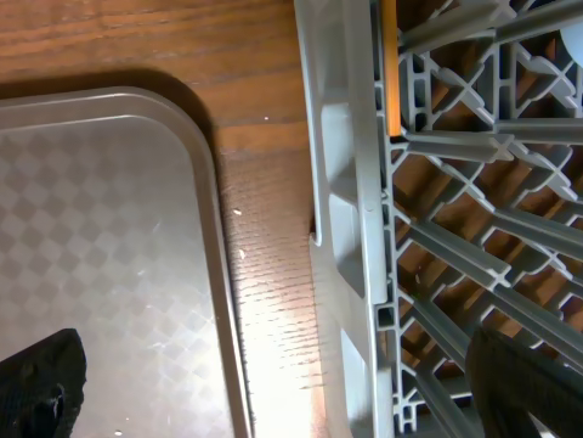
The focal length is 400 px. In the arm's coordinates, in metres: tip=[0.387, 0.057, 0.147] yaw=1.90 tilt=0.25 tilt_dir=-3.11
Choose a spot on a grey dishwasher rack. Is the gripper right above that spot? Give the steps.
Grey dishwasher rack: at (349, 231)
Where the gripper would land: (248, 226)
Offset right in the image: about 0.040 m
Offset up in the image: about 0.015 m
Image right, in the arm's axes = (cos(yaw), sin(yaw)) = (cos(1.90), sin(1.90)) = (-0.323, 0.946)
Image up, in the arm's axes = (-sin(yaw), cos(yaw)) = (-0.946, -0.323)
Move = offset right * image right + offset up * image up = 0.040 * (-0.323, 0.946) + 0.015 * (-0.946, -0.323) = (-0.027, 0.033) m
Target = tip + move = (0.387, 0.057) + (-0.027, 0.033) = (0.360, 0.090) m
Length of the move = sqrt((-0.027)^2 + 0.033^2) = 0.043 m
Lined up (within 0.02 m)? 0.043 >= 0.02, so no
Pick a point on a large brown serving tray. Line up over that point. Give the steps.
Large brown serving tray: at (40, 219)
Where the gripper would land: (248, 226)
Offset right in the image: about -0.126 m
Offset up in the image: about 0.006 m
Image right, in the arm's axes = (cos(yaw), sin(yaw)) = (cos(1.90), sin(1.90)) = (-0.323, 0.946)
Image up, in the arm's axes = (-sin(yaw), cos(yaw)) = (-0.946, -0.323)
Move = offset right * image right + offset up * image up = -0.126 * (-0.323, 0.946) + 0.006 * (-0.946, -0.323) = (0.035, -0.121) m
Target = tip + move = (0.387, 0.057) + (0.035, -0.121) = (0.422, -0.064) m
Length of the move = sqrt(0.035^2 + (-0.121)^2) = 0.126 m
Lined up already (within 0.02 m)? 0.126 >= 0.02, so no
